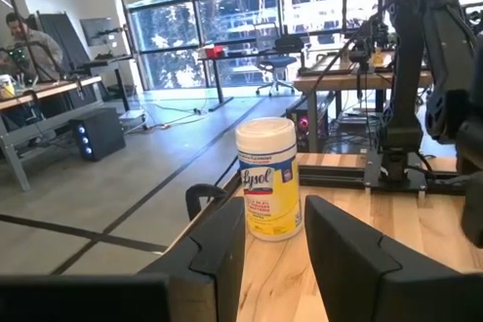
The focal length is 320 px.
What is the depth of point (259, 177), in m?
0.544
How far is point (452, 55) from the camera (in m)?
0.376
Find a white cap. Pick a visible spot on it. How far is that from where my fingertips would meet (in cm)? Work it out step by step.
Where the fingertips would meet: at (278, 204), depth ≈ 11.0 cm
White cap: at (264, 135), depth ≈ 51.8 cm
Ahead = object depth − fingertip depth = 51.8 − 11.0 = 40.8 cm
Right of the fingertips ≈ 1.6 cm
Down from the fingertips ≈ -4.2 cm
Total distance = √(ahead² + right² + down²) = √(40.8² + 1.6² + (-4.2)²) = 41.0 cm
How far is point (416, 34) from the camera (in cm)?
51.7
